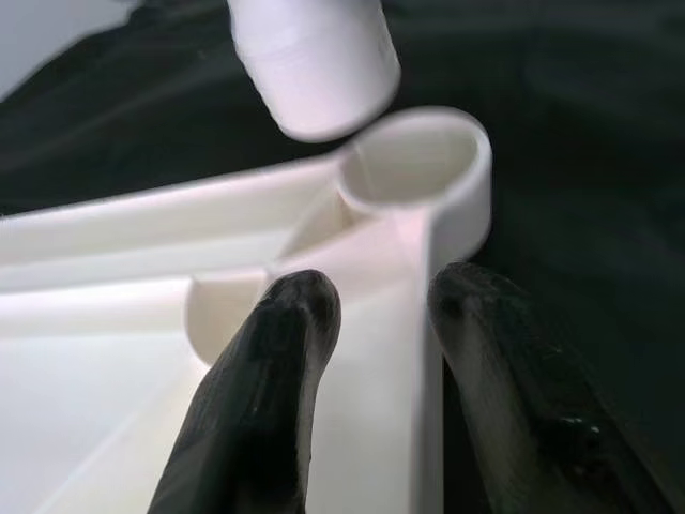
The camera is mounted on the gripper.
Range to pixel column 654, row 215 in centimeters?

around 14.7 cm

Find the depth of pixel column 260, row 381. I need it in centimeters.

around 6.1 cm

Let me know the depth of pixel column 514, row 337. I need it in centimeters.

around 6.6 cm

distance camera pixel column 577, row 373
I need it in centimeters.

around 6.0 cm

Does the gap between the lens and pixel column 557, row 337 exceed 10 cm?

no

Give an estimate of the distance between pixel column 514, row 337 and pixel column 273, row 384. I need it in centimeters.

around 3.7 cm

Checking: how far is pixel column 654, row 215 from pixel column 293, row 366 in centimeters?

around 14.2 cm

